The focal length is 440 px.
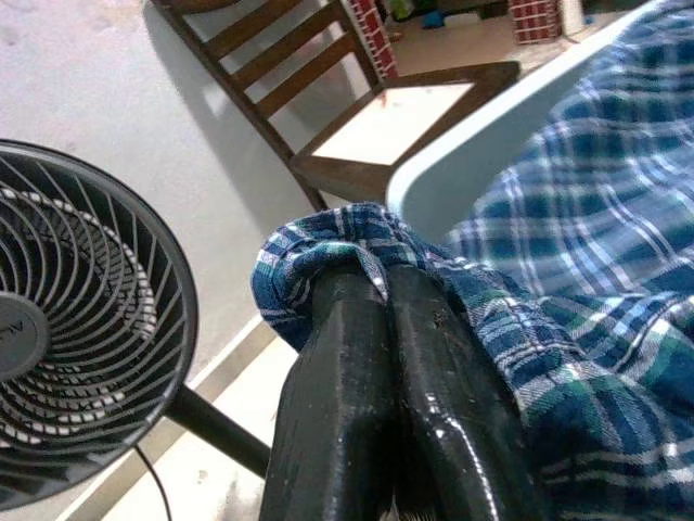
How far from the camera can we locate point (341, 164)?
90.1 centimetres

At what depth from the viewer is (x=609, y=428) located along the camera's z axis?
0.210ft

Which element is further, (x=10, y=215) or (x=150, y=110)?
(x=150, y=110)

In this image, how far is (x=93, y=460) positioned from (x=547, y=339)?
397 mm

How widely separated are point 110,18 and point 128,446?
2.765 feet

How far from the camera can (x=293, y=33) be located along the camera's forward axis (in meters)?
1.011

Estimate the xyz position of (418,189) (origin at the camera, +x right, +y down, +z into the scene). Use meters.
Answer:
(0.057, -0.059, 0.374)

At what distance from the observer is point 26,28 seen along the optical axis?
78.2 centimetres

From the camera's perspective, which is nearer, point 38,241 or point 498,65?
point 38,241

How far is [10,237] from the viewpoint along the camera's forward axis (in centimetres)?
32.0

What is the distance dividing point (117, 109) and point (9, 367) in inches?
28.30

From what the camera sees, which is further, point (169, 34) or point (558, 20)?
point (558, 20)

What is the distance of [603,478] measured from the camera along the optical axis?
2.45 inches

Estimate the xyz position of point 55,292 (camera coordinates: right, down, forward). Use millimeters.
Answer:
(-225, 26, 330)

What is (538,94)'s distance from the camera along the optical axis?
1.178 ft

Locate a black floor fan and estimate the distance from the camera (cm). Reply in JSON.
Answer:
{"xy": [76, 326], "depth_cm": 34.0}

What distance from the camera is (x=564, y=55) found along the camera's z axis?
0.367 m

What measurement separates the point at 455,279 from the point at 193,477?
114.1 centimetres
